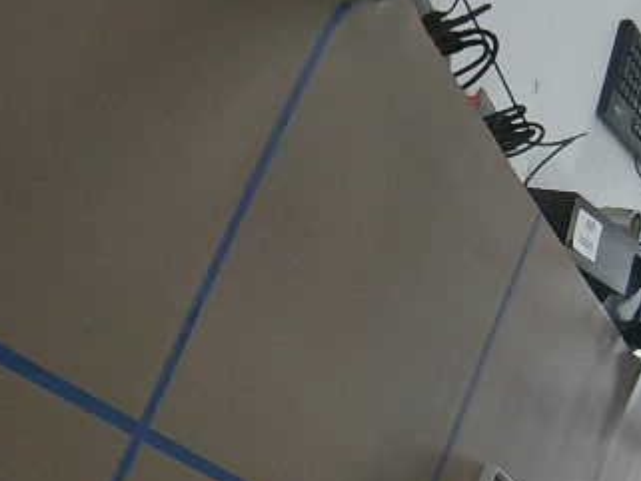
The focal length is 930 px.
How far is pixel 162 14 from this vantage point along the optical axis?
0.56 meters

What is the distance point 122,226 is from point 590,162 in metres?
0.93

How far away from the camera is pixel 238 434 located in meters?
0.67

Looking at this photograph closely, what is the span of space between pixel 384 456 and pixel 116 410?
0.33 metres

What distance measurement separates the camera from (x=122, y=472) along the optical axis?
588 mm

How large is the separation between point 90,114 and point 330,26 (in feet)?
0.75

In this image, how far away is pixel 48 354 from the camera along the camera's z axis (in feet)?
1.74

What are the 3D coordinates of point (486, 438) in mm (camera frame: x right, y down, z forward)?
(172, 207, 986)

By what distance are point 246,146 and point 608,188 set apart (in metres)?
0.90

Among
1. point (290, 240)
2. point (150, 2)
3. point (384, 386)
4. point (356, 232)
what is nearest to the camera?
point (150, 2)

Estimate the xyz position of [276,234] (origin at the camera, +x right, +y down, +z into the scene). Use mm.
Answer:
(-32, -4, 676)

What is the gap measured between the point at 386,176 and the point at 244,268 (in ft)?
0.59

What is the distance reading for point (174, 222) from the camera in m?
0.60

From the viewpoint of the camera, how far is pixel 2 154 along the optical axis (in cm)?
49.0

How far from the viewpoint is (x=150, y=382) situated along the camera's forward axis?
59.7 cm

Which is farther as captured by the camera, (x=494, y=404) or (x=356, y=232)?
(x=494, y=404)

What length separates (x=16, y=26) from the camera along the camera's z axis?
0.49m

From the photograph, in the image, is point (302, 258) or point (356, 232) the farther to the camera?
point (356, 232)

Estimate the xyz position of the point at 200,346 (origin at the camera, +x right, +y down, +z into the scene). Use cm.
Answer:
(-8.2, 7.2, 63.0)

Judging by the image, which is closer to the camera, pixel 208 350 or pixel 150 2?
pixel 150 2

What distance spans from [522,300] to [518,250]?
2.27 inches

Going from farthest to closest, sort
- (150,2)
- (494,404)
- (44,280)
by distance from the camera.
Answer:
(494,404), (150,2), (44,280)

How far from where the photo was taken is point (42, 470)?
53.7 centimetres
